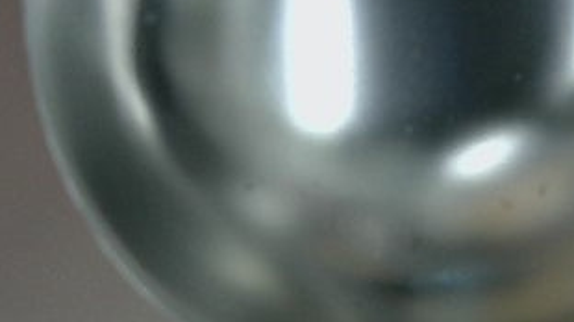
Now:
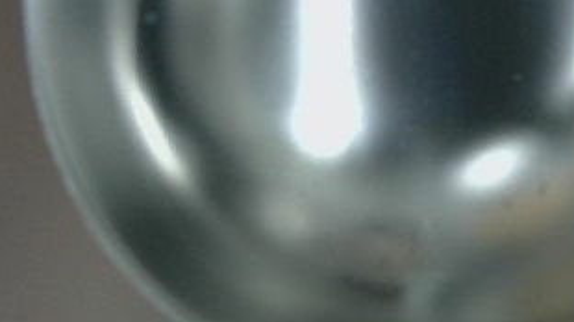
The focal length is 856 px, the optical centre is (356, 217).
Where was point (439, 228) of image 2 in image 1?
moved
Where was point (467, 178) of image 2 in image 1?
moved
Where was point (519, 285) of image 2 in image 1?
moved
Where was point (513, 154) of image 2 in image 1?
moved
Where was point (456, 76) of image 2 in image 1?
moved
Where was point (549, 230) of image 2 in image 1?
moved
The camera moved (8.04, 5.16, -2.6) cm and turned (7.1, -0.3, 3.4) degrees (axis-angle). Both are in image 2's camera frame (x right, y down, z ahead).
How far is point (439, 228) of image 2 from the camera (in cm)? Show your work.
In image 1: it moved, so can't triangulate
Depth ≈ 12.3 cm
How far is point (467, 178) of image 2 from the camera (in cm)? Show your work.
In image 1: it moved, so can't triangulate
Depth ≈ 12.5 cm
